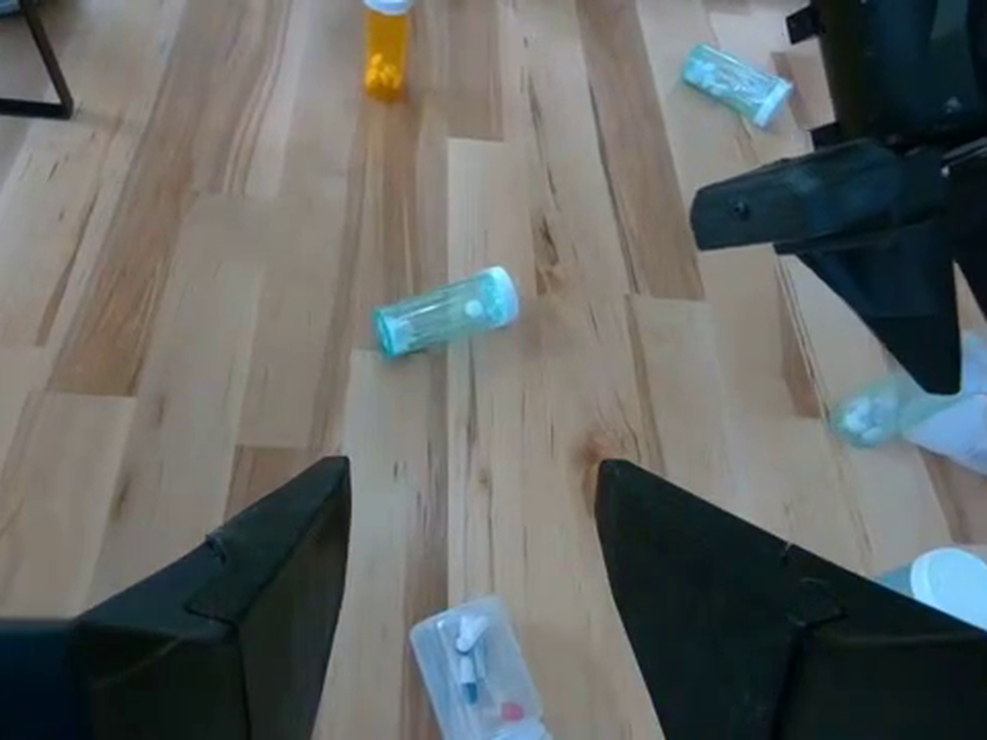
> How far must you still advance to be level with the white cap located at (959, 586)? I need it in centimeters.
8.0
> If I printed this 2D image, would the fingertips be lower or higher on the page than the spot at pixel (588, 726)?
higher
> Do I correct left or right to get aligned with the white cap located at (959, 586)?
right
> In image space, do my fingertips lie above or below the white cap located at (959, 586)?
above
